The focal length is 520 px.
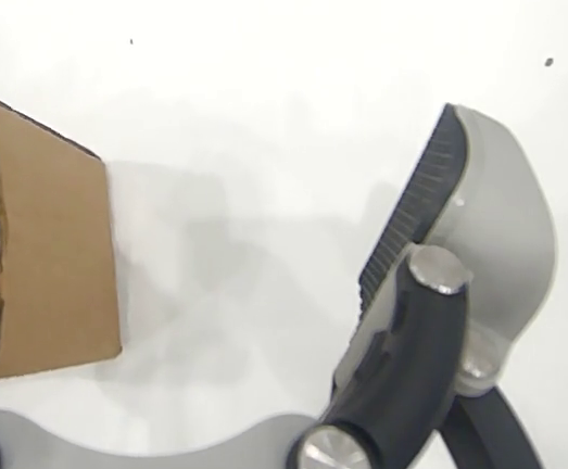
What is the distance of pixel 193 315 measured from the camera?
212 mm

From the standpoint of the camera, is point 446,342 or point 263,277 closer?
point 446,342

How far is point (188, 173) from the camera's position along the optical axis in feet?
0.726

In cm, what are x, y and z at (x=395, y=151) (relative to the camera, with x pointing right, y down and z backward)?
(4.2, -3.2, -21.6)

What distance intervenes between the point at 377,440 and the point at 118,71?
0.675 feet

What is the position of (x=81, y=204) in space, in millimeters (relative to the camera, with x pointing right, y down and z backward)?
(-74, -9, -193)

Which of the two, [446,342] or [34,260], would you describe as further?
[34,260]

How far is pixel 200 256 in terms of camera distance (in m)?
0.215

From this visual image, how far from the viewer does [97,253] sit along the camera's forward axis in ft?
0.654

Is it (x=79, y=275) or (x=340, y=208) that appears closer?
(x=79, y=275)

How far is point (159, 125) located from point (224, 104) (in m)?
0.030

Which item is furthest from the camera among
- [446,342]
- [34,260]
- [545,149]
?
[545,149]

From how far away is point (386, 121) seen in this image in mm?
219

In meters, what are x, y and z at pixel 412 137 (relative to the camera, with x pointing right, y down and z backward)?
(0.049, -0.037, -0.216)

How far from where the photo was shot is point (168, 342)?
210 millimetres

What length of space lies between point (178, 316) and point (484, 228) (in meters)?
0.145

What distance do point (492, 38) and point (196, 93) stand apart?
11.7 centimetres

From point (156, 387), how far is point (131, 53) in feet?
0.478

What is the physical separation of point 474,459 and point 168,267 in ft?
0.466

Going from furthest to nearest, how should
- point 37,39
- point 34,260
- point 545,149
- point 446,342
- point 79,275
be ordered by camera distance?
point 37,39, point 545,149, point 79,275, point 34,260, point 446,342

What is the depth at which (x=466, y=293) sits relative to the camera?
0.085 m

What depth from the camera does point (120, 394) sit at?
20.9cm

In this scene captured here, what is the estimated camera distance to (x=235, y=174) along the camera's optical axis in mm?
220
